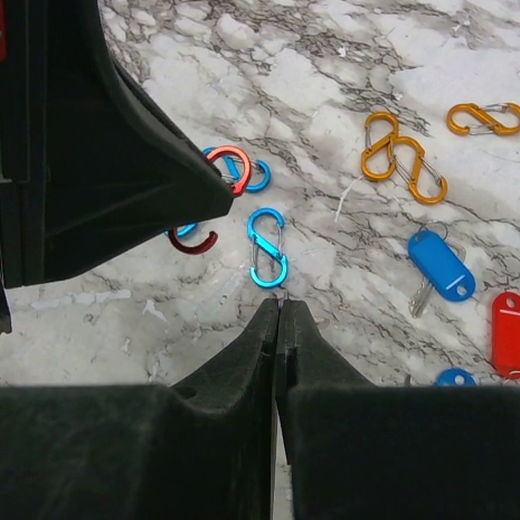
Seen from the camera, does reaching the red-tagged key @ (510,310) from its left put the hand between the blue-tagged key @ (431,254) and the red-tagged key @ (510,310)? yes
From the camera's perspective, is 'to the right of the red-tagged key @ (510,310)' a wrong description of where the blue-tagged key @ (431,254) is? yes
